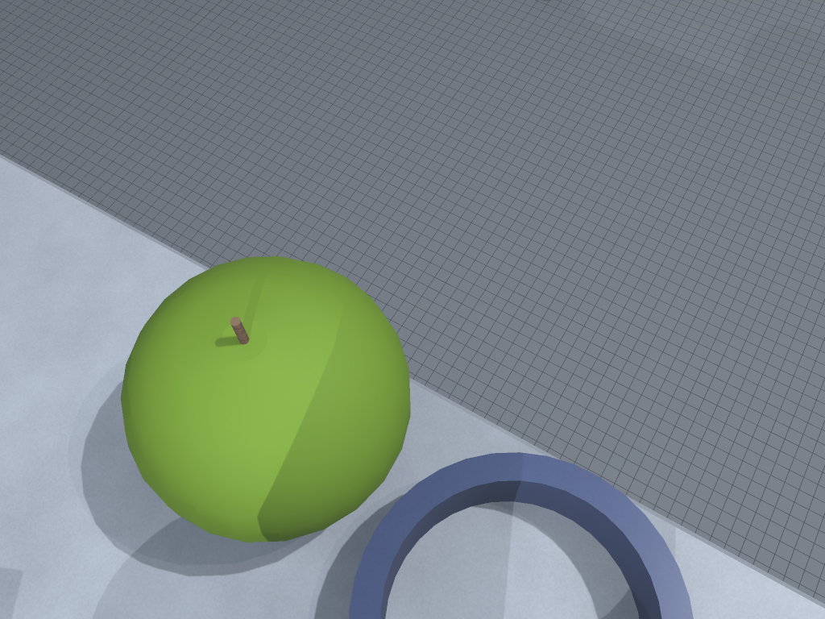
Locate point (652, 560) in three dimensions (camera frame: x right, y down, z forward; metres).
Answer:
(0.067, 0.070, 0.220)

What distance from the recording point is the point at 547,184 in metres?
1.076

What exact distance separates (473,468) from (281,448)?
0.216 feet

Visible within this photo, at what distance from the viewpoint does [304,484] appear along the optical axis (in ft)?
0.645

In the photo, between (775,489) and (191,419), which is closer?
(191,419)

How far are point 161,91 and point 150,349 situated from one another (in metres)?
1.065

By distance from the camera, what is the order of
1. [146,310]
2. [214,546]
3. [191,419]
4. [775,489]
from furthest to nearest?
[775,489]
[146,310]
[214,546]
[191,419]

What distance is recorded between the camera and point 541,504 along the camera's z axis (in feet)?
0.818

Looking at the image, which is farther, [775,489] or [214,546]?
[775,489]

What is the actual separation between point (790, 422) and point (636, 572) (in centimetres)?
77.8

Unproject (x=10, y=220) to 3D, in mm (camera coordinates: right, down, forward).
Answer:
(-157, -35, 307)

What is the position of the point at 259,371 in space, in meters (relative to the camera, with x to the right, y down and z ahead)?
(-0.037, 0.015, 0.193)

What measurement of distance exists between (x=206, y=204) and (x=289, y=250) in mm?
140

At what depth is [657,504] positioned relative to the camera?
34.22 inches

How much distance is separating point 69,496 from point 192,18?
1.135 meters

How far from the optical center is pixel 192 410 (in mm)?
193

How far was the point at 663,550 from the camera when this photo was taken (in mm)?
221

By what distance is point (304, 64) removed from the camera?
3.902 feet

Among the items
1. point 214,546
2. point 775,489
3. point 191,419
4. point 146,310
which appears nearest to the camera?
point 191,419

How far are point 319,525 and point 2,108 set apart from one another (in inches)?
45.83

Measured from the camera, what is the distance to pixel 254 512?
0.199m

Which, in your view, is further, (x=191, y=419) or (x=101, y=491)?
(x=101, y=491)

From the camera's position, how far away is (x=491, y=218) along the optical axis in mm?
1051
